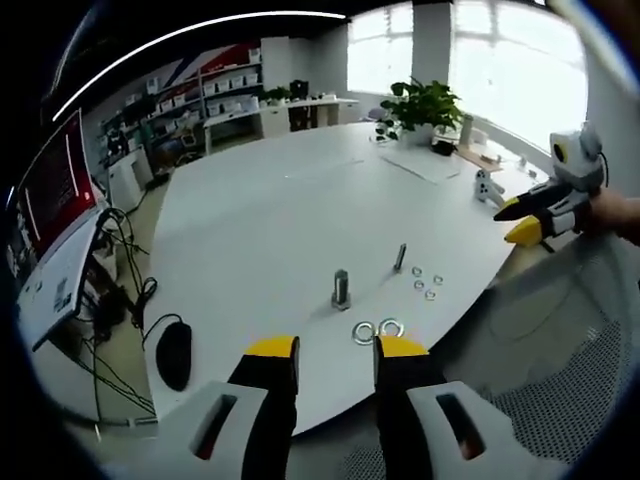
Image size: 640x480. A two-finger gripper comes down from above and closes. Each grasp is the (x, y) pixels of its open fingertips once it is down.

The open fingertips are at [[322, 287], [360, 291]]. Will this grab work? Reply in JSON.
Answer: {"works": true}

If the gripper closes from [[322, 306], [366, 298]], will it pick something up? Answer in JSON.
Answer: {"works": false, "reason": "misses"}

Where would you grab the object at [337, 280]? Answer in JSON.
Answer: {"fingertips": [[327, 287], [355, 288]]}

